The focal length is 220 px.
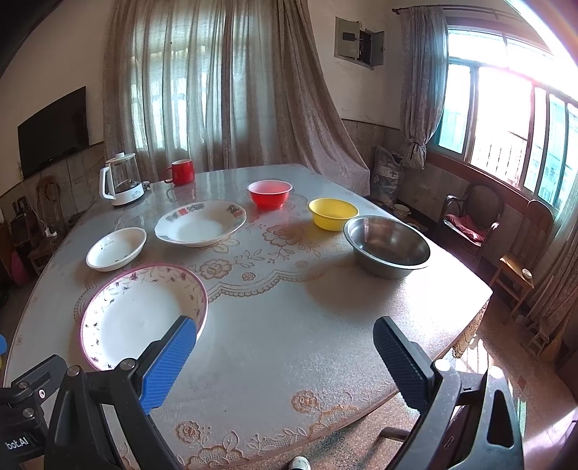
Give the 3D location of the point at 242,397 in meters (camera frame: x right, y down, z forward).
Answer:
(-0.044, 0.150, 0.192)

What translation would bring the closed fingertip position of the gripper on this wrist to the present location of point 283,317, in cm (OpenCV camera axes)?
(-0.4, 5.0, 15.7)

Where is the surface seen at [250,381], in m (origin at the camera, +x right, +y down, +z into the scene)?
(-0.038, 0.139, 0.208)

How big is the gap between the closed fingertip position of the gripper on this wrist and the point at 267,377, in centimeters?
13.3

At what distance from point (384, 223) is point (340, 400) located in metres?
0.346

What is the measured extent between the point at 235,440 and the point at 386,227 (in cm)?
43.6

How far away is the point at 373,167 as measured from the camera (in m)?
2.591

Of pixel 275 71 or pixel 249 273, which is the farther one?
pixel 275 71

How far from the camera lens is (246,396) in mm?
193

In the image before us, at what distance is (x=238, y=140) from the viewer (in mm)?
1758

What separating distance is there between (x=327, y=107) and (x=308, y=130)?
0.333 meters

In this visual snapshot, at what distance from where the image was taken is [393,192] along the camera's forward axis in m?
2.423

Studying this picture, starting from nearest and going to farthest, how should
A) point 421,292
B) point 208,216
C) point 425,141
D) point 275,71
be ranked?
point 421,292
point 208,216
point 275,71
point 425,141

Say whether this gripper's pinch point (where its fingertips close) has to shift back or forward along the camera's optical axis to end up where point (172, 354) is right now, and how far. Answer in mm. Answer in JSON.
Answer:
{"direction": "back", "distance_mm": 49}

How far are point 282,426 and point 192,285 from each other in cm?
22.2

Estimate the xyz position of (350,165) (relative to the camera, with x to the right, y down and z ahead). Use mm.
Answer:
(634, -847, 1972)

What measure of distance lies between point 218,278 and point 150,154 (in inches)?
70.26

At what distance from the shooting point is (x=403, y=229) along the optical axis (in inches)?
15.92

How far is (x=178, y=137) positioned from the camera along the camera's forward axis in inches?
60.04

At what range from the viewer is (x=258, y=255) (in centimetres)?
39.7

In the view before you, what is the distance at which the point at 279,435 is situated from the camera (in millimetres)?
159

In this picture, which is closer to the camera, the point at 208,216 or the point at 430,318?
the point at 430,318

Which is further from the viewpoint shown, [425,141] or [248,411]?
[425,141]

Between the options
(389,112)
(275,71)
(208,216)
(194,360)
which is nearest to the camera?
(194,360)

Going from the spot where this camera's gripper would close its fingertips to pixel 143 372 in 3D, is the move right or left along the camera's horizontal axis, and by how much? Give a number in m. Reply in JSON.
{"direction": "left", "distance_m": 0.052}

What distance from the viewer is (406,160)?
2027 millimetres

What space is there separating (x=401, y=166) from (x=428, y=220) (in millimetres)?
706
